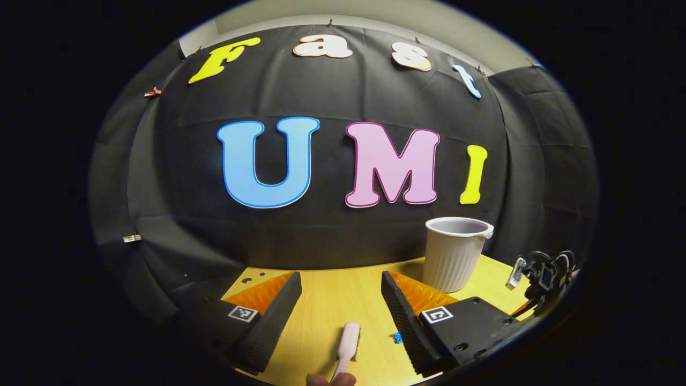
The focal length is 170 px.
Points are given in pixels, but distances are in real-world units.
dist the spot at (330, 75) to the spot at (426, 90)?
38.8 centimetres
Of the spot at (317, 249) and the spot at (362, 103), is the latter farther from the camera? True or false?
false
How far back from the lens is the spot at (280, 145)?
46.8 centimetres
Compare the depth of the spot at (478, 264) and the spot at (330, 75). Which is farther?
the spot at (478, 264)
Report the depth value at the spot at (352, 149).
51.9 centimetres
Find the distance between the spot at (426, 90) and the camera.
50.8 centimetres
